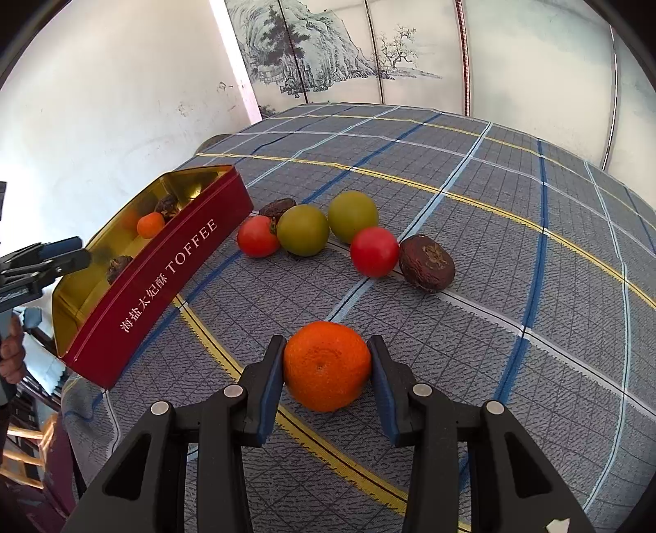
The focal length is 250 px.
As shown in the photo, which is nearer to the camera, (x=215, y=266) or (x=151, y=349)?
(x=151, y=349)

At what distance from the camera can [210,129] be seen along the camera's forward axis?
1.39 meters

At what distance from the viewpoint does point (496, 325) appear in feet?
0.39

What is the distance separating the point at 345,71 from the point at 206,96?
0.98 metres

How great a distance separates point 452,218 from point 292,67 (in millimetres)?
1463

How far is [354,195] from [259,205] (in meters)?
0.12

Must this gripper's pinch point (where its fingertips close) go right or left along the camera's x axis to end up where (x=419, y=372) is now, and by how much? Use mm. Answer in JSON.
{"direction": "right", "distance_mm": 46}

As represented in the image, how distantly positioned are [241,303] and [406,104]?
1.06m

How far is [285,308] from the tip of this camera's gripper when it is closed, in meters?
0.04

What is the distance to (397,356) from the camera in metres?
0.12

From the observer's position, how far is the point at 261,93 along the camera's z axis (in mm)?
1335

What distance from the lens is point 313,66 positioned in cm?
98.0

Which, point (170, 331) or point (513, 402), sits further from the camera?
point (170, 331)

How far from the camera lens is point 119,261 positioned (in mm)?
203

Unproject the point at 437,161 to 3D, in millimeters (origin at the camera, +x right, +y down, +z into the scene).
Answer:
(129, -134, 248)

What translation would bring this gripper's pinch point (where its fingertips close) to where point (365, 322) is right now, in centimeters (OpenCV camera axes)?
(2.2, -1.2, 1.0)

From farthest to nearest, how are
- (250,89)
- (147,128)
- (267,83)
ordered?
(250,89) → (267,83) → (147,128)

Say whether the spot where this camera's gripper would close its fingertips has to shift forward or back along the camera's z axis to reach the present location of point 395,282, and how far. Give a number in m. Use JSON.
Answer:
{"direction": "forward", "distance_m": 0.024}

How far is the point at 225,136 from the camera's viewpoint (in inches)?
55.85

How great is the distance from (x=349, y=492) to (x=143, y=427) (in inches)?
3.42

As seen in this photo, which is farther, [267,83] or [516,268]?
[267,83]

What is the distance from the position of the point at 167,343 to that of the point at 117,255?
0.21 m

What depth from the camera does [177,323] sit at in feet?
0.54

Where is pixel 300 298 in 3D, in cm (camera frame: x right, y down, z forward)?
(-1.6, 1.3, 15.9)

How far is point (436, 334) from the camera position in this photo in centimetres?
12.5

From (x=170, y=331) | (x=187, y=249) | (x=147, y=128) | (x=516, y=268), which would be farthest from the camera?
(x=147, y=128)

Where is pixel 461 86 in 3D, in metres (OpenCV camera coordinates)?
(0.434, -0.612, 0.543)
